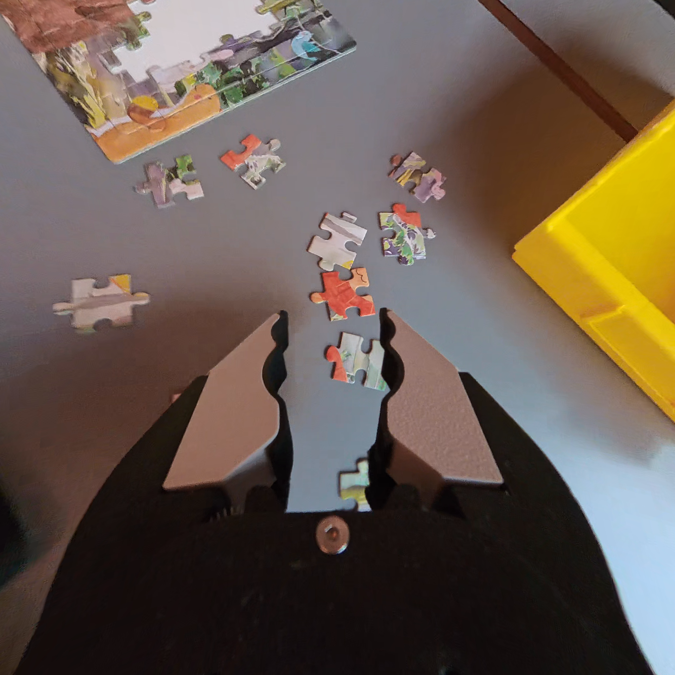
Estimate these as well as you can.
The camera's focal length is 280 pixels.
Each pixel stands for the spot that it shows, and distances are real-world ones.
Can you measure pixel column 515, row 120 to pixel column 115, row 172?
31.3 centimetres
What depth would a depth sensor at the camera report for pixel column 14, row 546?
14.1 centimetres
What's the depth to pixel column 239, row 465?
6.5 centimetres
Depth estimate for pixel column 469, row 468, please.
6.5 centimetres
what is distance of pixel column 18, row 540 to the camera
14.3 centimetres
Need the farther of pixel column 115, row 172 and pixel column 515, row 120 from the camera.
Pixel column 515, row 120
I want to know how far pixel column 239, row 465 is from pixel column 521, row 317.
21.3 centimetres
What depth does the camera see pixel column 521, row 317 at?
20.4 centimetres
